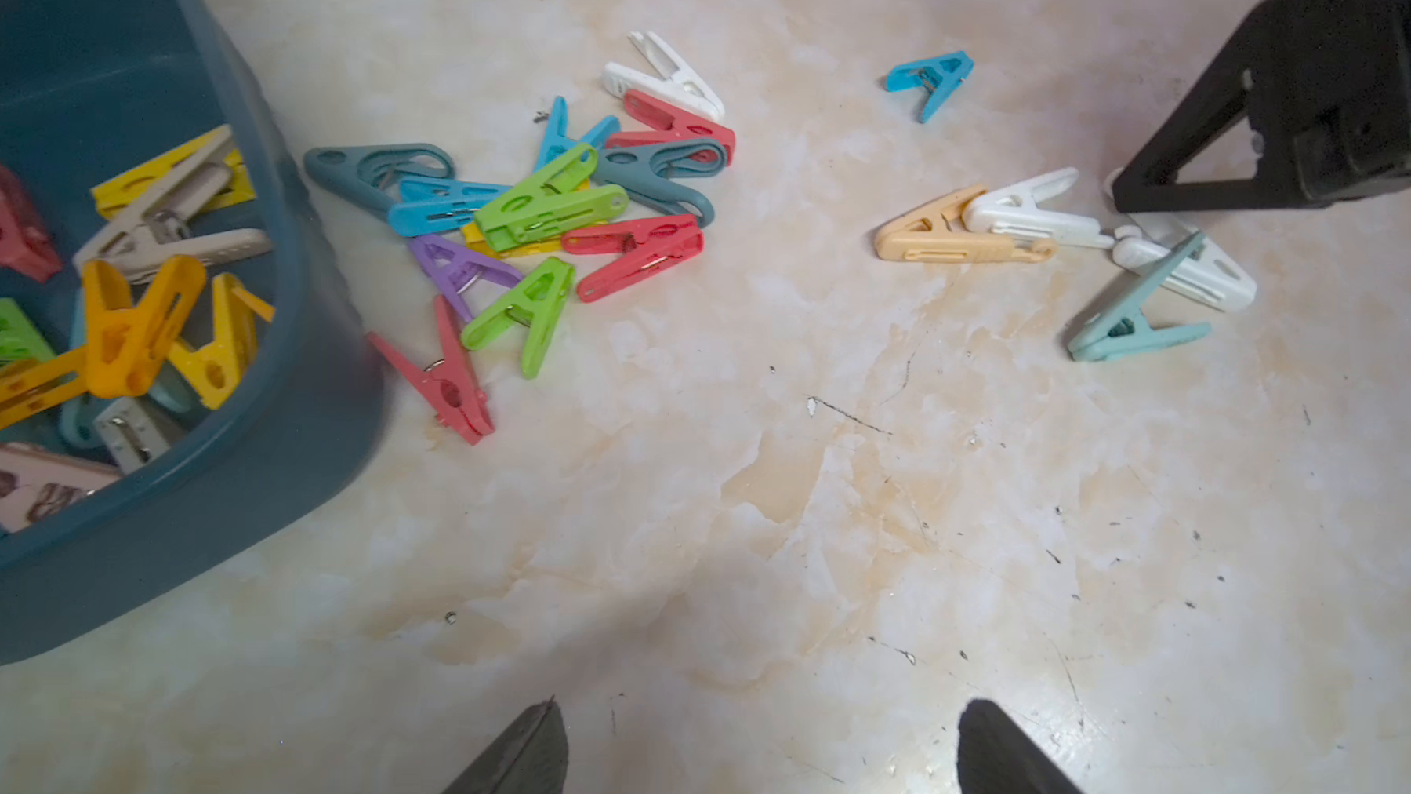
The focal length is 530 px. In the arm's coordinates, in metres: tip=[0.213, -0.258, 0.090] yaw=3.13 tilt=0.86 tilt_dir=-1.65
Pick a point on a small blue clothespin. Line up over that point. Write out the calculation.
Small blue clothespin: at (1115, 333)
Going straight down, the gripper lands at: (731, 712)
Offset right in the image ≈ 0.163 m
Offset up in the image ≈ 0.137 m
Image right, in the arm's axes = (cos(yaw), sin(yaw)) = (cos(3.13), sin(3.13)) = (-1.000, 0.012)
Image up, in the arm's axes = (-sin(yaw), cos(yaw)) = (-0.012, -1.000)
Move = offset right × image right + offset up × image up = 0.163 × (-1.000, 0.012) + 0.137 × (-0.012, -1.000) = (-0.165, -0.135) m
Goal = tip + move = (0.213, -0.258) + (-0.165, -0.135) = (0.048, -0.393) m
Length of the move = √((-0.165)² + (-0.135)²) = 0.213 m
Lined up already (within 0.02 m)? 0.213 ≥ 0.02, so no
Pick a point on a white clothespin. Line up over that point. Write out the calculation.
White clothespin: at (681, 88)
Going straight down, the gripper lands at: (731, 712)
Offset right in the image ≈ -0.027 m
Offset up in the image ≈ 0.243 m
Image right, in the arm's axes = (cos(yaw), sin(yaw)) = (cos(3.13), sin(3.13)) = (-1.000, 0.012)
Image up, in the arm's axes = (-sin(yaw), cos(yaw)) = (-0.012, -1.000)
Move = offset right × image right + offset up × image up = -0.027 × (-1.000, 0.012) + 0.243 × (-0.012, -1.000) = (0.024, -0.243) m
Goal = tip + move = (0.213, -0.258) + (0.024, -0.243) = (0.237, -0.501) m
Length of the move = √(0.024² + (-0.243)²) = 0.244 m
Lined up already (within 0.02 m)? 0.244 ≥ 0.02, so no
